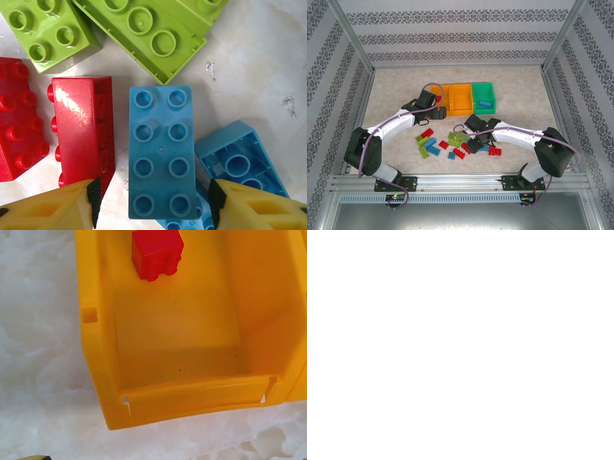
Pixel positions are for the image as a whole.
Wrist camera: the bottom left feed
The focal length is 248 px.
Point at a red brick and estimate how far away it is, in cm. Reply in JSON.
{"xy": [157, 252], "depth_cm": 16.7}
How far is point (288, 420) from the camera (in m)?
0.204
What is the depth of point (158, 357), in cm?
19.1
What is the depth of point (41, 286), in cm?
18.5
